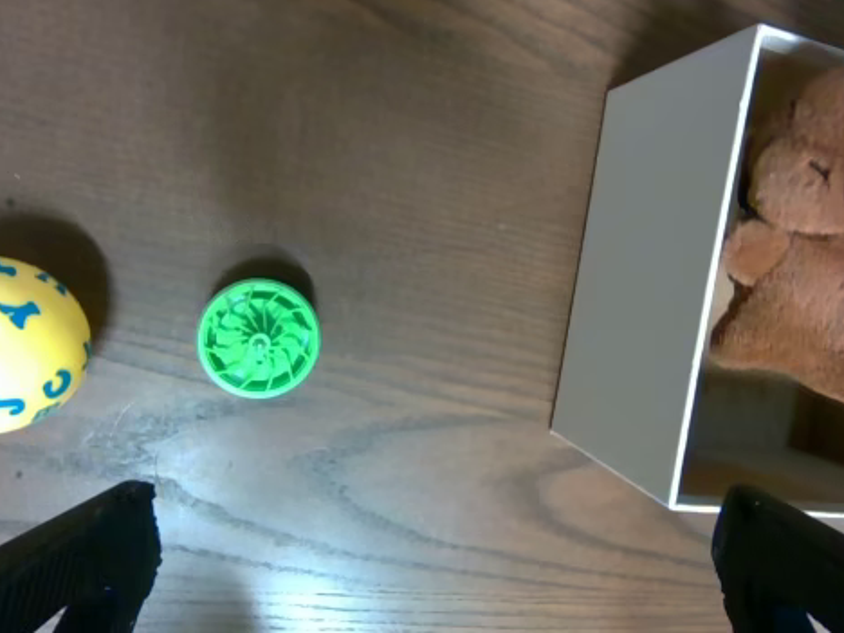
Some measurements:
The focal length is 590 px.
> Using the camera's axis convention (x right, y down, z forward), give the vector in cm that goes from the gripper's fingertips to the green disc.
[-7.2, -2.2, 15.4]
